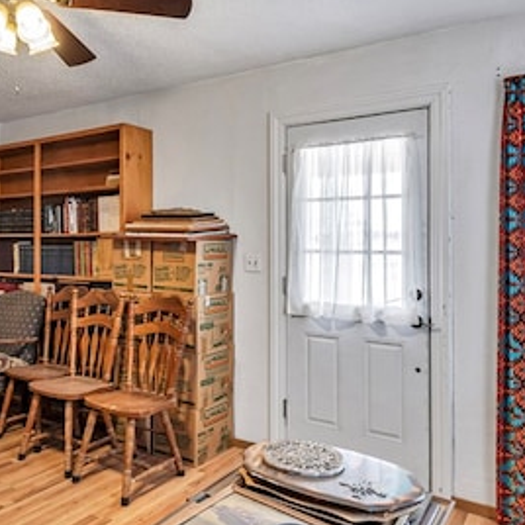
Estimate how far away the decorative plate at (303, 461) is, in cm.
147.4
